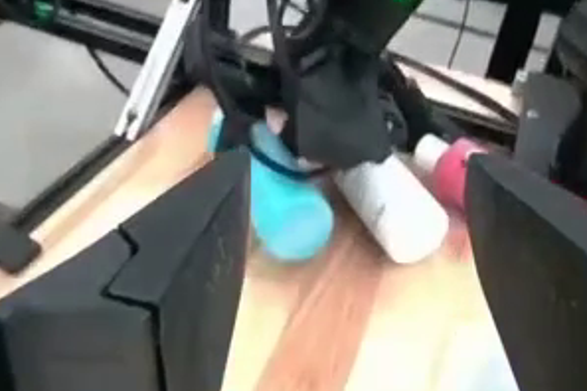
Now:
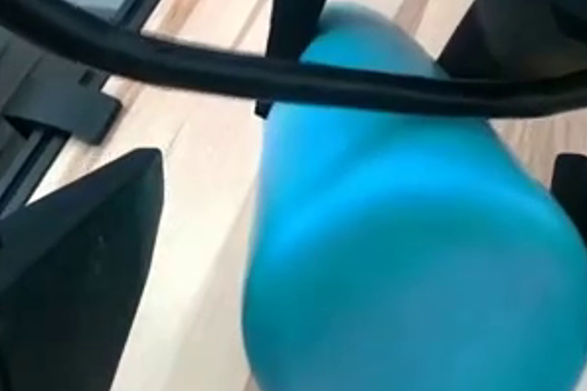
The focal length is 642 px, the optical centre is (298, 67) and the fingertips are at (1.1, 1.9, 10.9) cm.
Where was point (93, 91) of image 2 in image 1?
[22, 234]
